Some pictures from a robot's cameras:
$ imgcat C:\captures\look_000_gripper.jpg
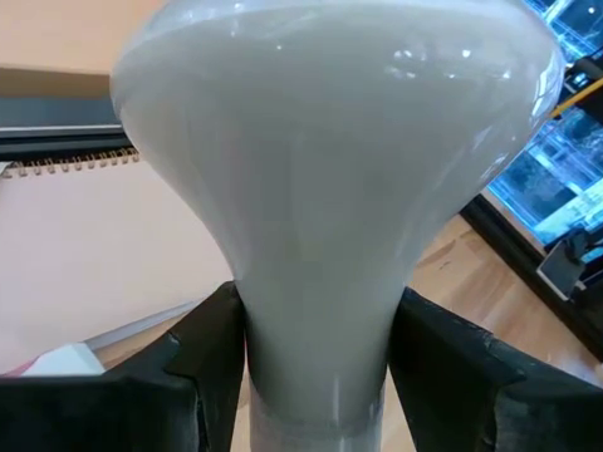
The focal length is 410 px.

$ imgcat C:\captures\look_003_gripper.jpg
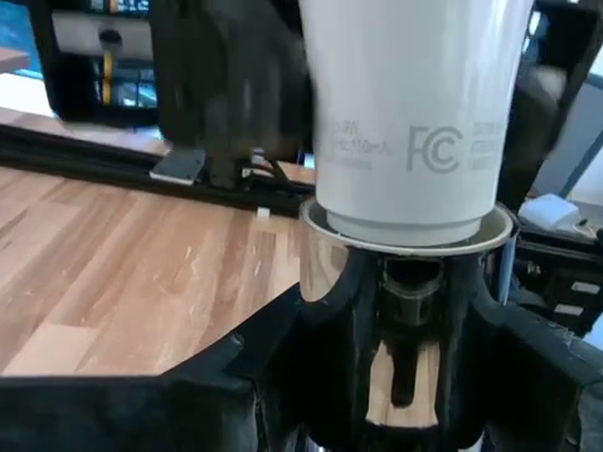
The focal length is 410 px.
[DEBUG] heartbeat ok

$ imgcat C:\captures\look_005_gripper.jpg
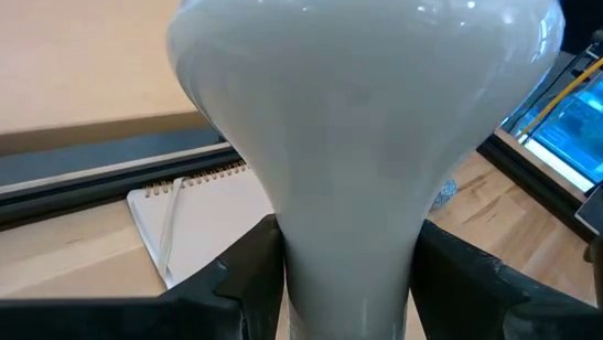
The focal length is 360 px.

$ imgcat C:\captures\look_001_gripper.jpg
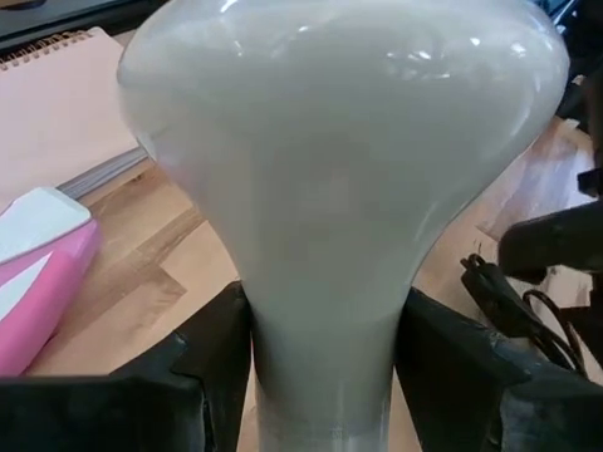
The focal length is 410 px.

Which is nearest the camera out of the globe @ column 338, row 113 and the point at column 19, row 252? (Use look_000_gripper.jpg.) The globe @ column 338, row 113.
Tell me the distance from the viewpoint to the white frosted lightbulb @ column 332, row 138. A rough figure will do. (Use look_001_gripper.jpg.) About 7 cm.
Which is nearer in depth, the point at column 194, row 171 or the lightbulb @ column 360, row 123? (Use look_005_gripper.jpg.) The lightbulb @ column 360, row 123.
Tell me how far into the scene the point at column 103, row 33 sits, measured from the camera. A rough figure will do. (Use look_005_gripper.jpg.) About 45 cm.
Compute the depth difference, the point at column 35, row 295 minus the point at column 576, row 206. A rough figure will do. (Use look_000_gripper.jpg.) About -274 cm.
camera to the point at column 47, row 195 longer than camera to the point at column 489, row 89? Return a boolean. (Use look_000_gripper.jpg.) True
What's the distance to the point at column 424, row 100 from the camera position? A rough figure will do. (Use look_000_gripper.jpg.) About 6 cm.
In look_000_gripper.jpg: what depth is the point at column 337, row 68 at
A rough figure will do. About 6 cm.
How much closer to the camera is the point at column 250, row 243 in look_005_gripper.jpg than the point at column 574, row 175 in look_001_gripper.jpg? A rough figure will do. 40 cm.
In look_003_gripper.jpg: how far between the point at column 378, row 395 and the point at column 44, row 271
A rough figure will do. About 37 cm.
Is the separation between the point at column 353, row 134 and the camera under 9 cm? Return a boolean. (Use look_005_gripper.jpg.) True
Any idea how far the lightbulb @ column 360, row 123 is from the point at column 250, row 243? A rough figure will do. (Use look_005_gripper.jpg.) About 4 cm.
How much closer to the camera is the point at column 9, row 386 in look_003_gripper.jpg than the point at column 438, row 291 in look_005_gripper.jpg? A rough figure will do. 4 cm.
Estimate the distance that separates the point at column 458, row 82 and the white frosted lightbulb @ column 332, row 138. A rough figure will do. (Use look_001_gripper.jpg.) About 2 cm.
